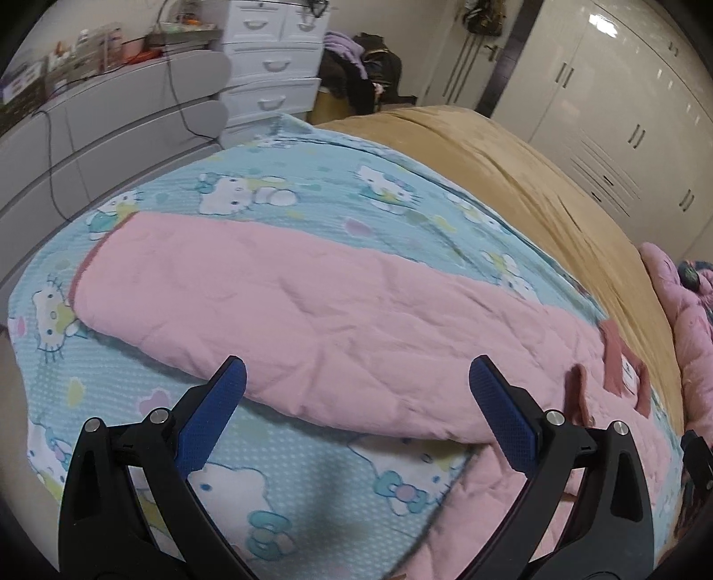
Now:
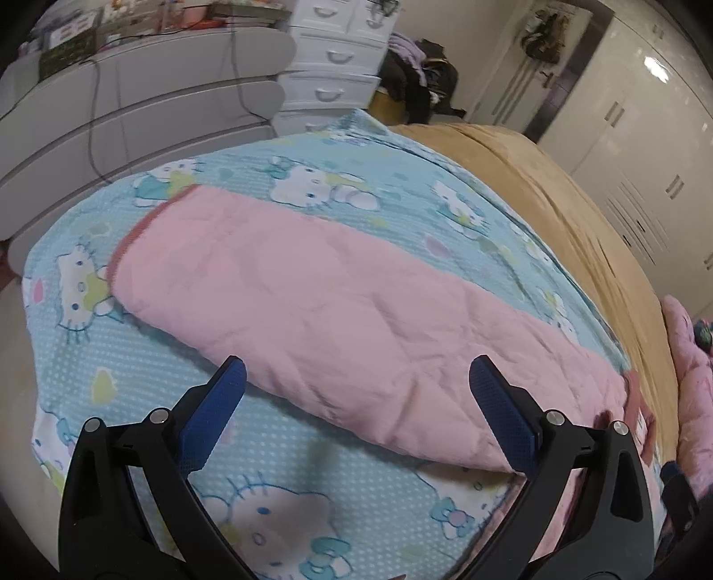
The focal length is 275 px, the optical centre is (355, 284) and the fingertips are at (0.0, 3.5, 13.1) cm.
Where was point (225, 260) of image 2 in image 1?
[153, 270]
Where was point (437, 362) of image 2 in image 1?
[348, 334]
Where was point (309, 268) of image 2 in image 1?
[219, 265]
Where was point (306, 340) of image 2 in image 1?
[216, 325]
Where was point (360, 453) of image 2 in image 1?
[287, 429]
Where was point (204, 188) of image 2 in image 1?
[141, 213]
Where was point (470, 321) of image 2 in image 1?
[388, 291]
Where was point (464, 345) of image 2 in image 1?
[380, 314]
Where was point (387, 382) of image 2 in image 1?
[289, 354]
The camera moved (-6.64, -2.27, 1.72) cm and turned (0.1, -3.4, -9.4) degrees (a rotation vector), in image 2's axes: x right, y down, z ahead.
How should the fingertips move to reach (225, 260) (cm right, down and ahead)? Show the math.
In image 1: (153, 270)
Lens distortion: too large to triangulate
Estimated depth ≈ 18.5 cm
Right of the camera ≈ -9.5 cm
Down from the camera ≈ -1.7 cm
Offset = (right, down, depth) − fingertips = (-9.5, -1.7, 18.5) − (0.0, 3.5, 13.1) = (-9.5, -5.2, 5.4) cm
Between the fingers? no
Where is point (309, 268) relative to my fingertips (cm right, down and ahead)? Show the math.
In image 1: (219, 265)
Lens distortion: too large to triangulate
Estimated depth ≈ 20.8 cm
Right of the camera = (x − centre x) × depth ÷ focal length = (309 − 355) × 20.8 ÷ 275 = -3.5 cm
Down from the camera = (y − centre y) × depth ÷ focal length = (268 − 284) × 20.8 ÷ 275 = -1.2 cm
Offset = (right, down, depth) − fingertips = (-3.5, -1.2, 20.8) − (0.0, 3.5, 13.1) = (-3.5, -4.7, 7.7) cm
Between the fingers? no
